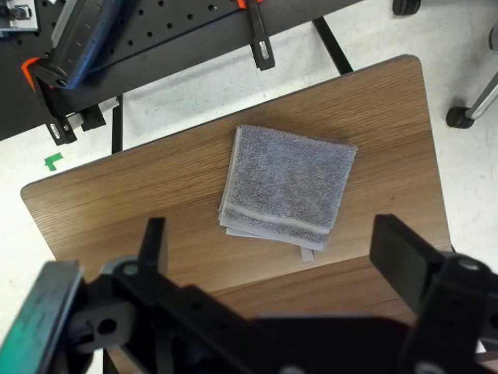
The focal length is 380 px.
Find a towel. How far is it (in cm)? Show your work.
Location: (288, 170)
Edges: (227, 176), (340, 200)
Size in pixels = sqrt((340 - 227)**2 + (200 - 176)**2) = 116 px
Physical size ~ 17.0 cm
Distance from the camera = focal length * physical size / size in pixels = 380 * 17.0 / 116 = 55.7 cm
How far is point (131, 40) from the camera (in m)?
0.47
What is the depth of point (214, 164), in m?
0.60
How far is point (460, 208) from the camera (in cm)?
129.2
